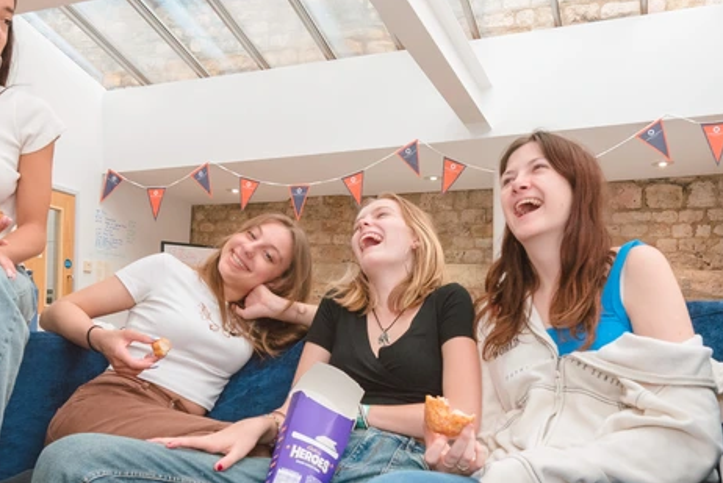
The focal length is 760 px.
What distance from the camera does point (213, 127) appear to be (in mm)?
7341

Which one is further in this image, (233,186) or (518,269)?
(233,186)

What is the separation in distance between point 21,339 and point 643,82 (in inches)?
211

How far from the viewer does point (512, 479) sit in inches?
46.5

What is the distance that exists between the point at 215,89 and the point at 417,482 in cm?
670

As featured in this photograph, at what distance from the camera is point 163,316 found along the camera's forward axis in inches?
72.5

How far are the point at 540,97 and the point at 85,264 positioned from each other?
4437 millimetres

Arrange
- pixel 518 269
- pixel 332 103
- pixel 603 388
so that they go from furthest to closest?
1. pixel 332 103
2. pixel 518 269
3. pixel 603 388

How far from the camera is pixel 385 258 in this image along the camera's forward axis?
171cm

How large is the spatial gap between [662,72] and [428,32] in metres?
2.15

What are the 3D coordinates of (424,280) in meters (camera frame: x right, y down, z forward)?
(0.14, 0.09, 1.70)

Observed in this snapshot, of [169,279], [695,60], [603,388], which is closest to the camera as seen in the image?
[603,388]

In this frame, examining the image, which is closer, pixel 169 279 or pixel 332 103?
pixel 169 279

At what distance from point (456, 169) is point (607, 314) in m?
5.46

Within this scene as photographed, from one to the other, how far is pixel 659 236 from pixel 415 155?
2473mm

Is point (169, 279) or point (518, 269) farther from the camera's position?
point (169, 279)

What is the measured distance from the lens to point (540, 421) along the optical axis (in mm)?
1336

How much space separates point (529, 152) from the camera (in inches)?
62.2

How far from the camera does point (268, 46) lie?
23.5 feet

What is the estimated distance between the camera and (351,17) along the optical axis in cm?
663

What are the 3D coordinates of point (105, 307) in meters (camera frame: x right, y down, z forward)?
(-0.65, 0.18, 1.94)

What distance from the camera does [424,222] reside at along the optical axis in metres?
1.78

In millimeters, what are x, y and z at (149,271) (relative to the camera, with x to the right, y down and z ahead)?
(-534, 83, 1931)
